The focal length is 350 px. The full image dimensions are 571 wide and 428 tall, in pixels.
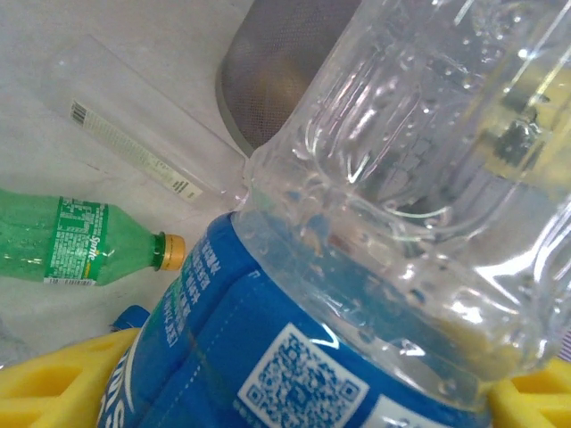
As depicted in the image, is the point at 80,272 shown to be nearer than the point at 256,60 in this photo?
Yes

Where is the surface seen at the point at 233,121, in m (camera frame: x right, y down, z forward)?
(-0.052, -0.104, 0.388)

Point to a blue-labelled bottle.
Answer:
(401,178)

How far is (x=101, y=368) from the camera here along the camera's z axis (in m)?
0.067

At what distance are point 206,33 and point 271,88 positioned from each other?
168 mm

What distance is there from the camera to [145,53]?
0.372m

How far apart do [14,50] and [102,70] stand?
0.081 m

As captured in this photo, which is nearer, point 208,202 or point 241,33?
point 208,202

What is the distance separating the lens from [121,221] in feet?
0.829

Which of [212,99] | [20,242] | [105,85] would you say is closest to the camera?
[20,242]

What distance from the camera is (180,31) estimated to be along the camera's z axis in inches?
16.10

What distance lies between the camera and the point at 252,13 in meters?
0.351

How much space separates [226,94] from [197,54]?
2.80 inches

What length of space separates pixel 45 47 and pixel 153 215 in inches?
7.07

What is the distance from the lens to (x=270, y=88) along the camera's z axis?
33.2 centimetres

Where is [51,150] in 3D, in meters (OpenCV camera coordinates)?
(-0.192, -0.054, 0.290)

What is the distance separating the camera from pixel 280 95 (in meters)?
0.327

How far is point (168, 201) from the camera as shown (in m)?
0.334
